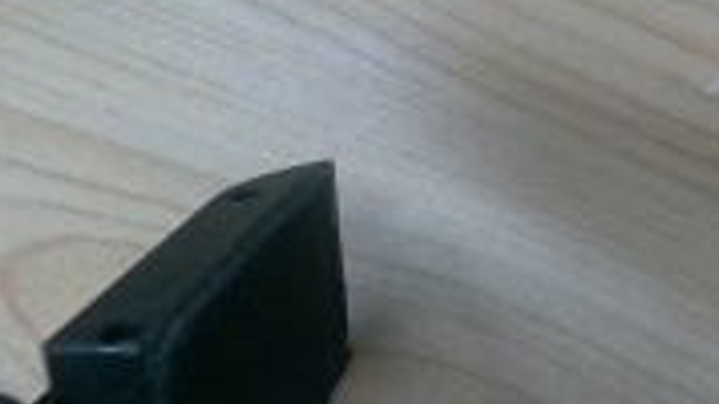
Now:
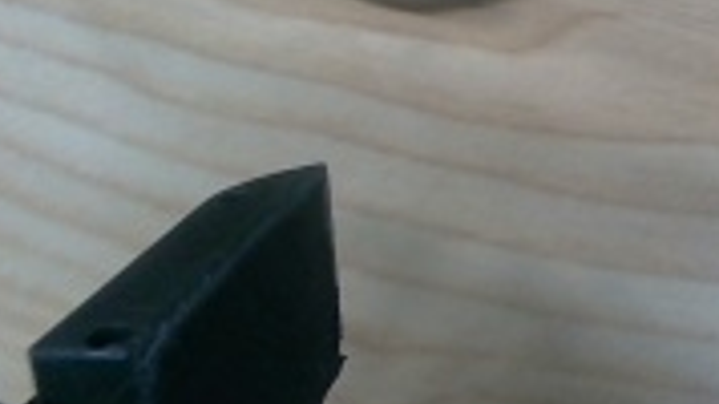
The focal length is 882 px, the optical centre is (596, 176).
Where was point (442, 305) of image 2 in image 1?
out of view
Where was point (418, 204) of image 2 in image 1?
out of view
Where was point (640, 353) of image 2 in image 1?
out of view
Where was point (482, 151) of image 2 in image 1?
out of view
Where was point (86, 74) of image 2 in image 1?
out of view
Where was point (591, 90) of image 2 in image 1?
out of view
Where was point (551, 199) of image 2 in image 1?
out of view
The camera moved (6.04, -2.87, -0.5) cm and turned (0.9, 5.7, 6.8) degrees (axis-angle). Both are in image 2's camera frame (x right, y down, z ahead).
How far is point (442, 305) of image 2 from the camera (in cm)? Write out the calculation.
Same point in image 1: out of view, so can't triangulate
Estimated depth ≈ 12.5 cm
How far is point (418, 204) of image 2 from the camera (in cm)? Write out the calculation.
Same point in image 1: out of view, so can't triangulate
Estimated depth ≈ 13.2 cm
